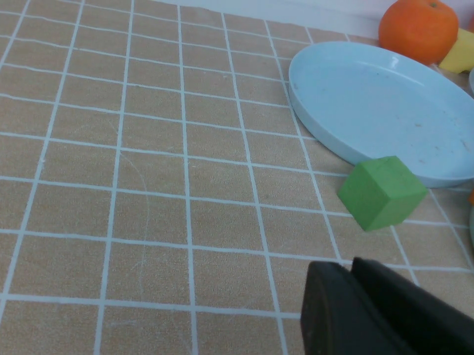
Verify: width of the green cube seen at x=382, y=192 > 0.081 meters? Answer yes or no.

No.

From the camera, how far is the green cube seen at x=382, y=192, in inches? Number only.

11.0

